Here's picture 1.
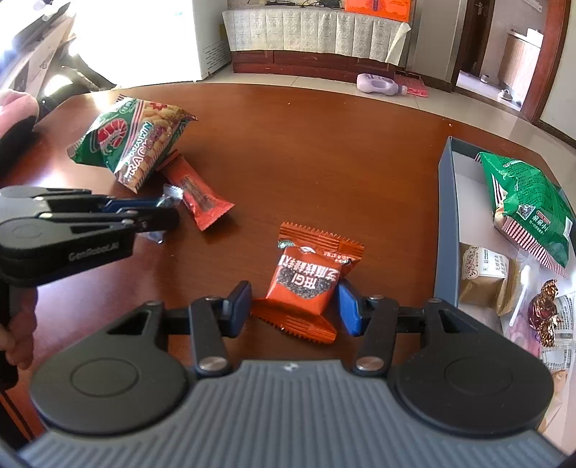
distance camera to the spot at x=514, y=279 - 5.3 inches
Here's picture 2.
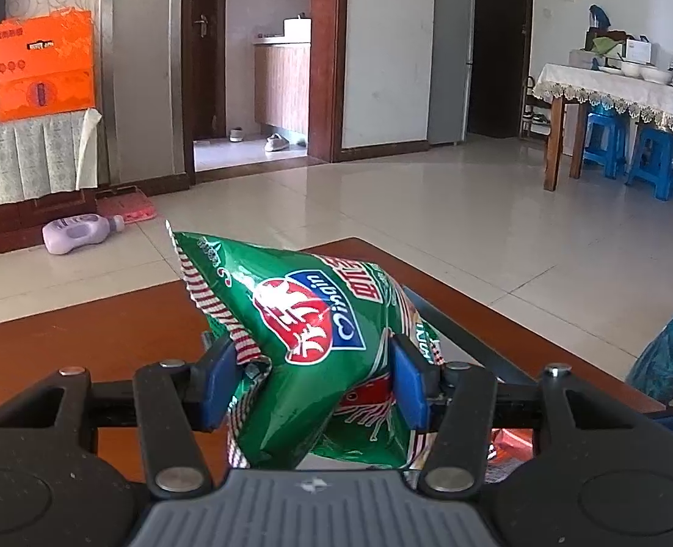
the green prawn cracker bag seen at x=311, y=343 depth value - 5.1 inches
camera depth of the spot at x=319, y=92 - 105.4 inches
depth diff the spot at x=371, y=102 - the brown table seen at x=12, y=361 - 98.6 inches
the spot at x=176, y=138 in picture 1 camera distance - 9.8 inches
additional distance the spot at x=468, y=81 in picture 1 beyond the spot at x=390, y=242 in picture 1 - 74.4 inches
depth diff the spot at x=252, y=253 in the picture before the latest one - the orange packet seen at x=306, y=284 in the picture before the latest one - 2.7 inches
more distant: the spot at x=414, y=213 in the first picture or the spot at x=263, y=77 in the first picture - the spot at x=263, y=77 in the first picture
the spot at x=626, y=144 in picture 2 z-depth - 119.5 inches
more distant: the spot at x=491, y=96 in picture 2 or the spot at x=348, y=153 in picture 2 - the spot at x=491, y=96 in picture 2
